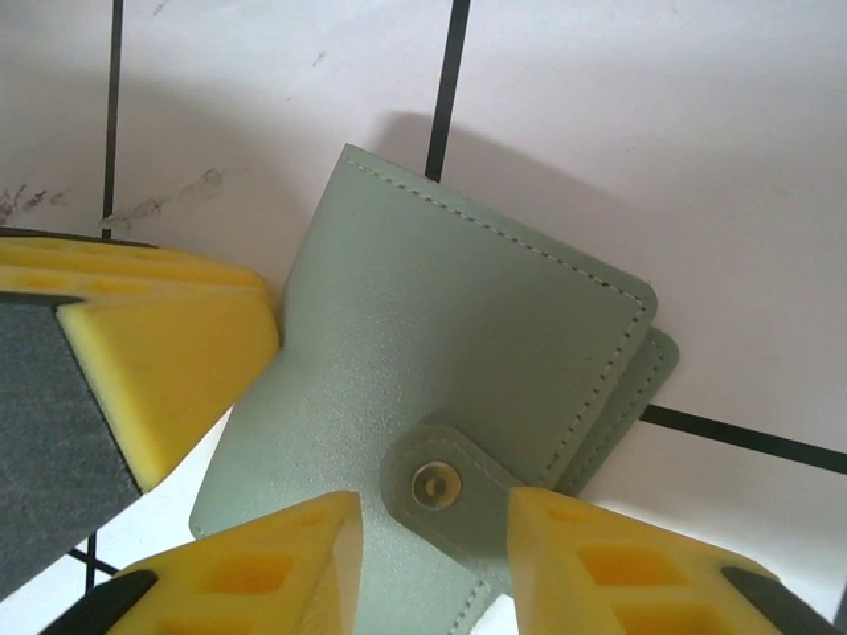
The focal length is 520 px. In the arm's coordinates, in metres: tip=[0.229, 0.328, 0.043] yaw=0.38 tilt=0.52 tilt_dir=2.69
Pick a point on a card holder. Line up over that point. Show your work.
Card holder: pixel (438, 344)
Where the gripper would land: (450, 496)
Gap right in the image ≈ -0.004 m
Gap up in the image ≈ 0.028 m
Image right, in the arm's axes = (cos(yaw), sin(yaw)) = (cos(0.38), sin(0.38)) = (0.929, 0.371)
Image up, in the arm's axes = (-sin(yaw), cos(yaw)) = (-0.371, 0.929)
Move = gap right × image right + gap up × image up = -0.004 × (0.929, 0.371) + 0.028 × (-0.371, 0.929) = (-0.014, 0.025) m
Target = tip + move = (0.229, 0.328) + (-0.014, 0.025) = (0.215, 0.353) m
Length of the move = √((-0.014)² + 0.025²) = 0.029 m
Lined up to begin with (within 0.02 m)? 0.029 ≥ 0.02, so no
